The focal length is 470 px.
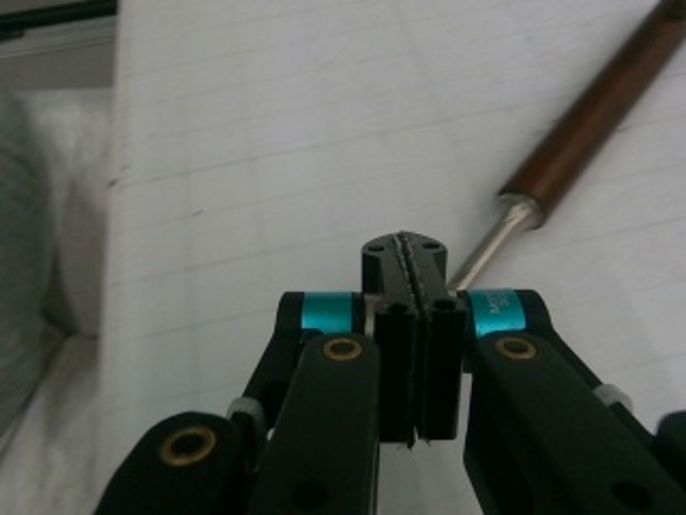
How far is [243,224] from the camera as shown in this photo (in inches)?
6.09

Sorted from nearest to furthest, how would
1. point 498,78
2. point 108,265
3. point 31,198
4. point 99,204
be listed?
1. point 108,265
2. point 498,78
3. point 31,198
4. point 99,204

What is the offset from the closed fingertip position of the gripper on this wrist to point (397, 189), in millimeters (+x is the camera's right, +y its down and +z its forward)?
(8, -29, 45)

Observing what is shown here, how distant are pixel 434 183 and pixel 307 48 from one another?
0.09 m

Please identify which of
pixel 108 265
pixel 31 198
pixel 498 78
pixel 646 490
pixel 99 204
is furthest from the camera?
pixel 99 204

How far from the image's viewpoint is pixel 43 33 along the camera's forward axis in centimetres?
125.0

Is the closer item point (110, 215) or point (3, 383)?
point (110, 215)

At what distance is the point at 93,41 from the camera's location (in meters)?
1.21

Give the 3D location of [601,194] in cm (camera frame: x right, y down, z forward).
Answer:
(8.5, -2.1, 15.0)

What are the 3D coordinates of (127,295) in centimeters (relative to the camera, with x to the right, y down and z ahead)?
(-6.7, 1.2, 14.5)

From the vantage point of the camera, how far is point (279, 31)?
203 mm

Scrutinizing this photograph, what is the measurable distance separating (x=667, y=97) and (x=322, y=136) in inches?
5.06

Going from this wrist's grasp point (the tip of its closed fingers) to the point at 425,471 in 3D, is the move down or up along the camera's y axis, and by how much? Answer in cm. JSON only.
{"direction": "down", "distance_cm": 4.7}

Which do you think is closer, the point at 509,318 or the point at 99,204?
the point at 509,318

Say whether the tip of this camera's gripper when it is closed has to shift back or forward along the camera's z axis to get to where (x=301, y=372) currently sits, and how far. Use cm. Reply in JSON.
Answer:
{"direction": "back", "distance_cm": 4.9}

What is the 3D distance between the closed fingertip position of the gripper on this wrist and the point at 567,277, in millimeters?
61

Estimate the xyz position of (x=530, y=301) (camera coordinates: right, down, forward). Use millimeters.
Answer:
(32, 7, 78)

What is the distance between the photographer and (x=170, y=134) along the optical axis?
17.7cm

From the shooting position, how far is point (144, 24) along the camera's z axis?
0.697 ft

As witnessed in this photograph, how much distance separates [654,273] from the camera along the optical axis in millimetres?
136

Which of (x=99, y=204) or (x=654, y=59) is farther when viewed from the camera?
(x=99, y=204)

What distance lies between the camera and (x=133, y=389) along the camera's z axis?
131 mm

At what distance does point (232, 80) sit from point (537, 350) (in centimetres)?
16.6

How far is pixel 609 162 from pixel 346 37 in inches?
4.56

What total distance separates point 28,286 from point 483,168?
0.19m

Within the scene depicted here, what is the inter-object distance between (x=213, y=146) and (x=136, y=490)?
0.469ft

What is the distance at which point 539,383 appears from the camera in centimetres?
6.0
